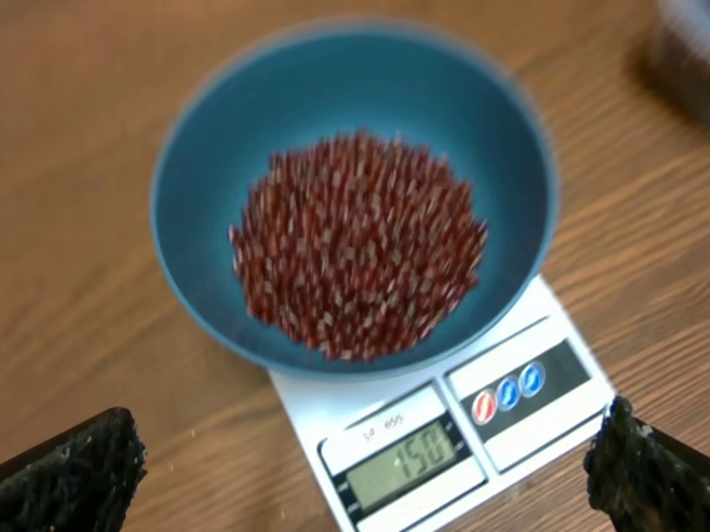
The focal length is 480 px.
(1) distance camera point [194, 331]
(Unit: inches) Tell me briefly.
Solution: About 11.4 inches.
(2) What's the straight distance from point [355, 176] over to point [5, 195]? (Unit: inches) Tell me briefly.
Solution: About 10.0 inches.
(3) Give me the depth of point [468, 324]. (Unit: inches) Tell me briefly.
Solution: I'd say 8.1 inches.
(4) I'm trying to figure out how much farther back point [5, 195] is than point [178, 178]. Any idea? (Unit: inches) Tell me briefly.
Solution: Roughly 4.9 inches farther from the camera.
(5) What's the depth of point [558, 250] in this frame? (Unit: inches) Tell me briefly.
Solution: 11.4 inches.
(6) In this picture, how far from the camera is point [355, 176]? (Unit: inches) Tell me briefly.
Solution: Roughly 10.2 inches.
